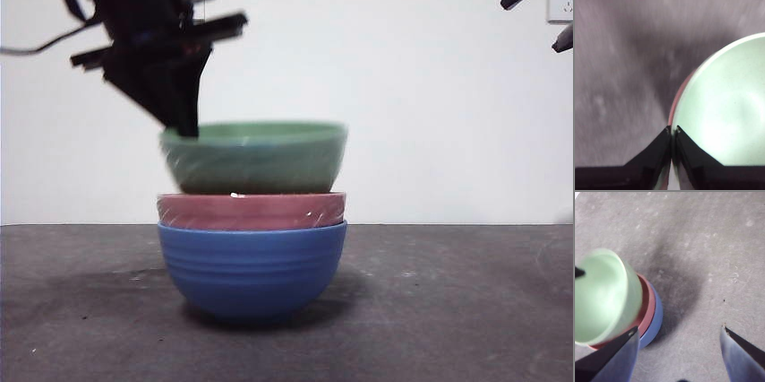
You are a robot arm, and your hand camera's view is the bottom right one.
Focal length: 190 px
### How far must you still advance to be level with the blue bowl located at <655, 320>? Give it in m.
0.166 m

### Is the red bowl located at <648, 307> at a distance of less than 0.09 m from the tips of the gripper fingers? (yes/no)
No

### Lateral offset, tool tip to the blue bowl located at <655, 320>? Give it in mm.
39 mm to the left

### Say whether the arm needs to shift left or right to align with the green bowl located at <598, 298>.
Left

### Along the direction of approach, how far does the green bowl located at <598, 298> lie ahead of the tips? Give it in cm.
18.3 cm

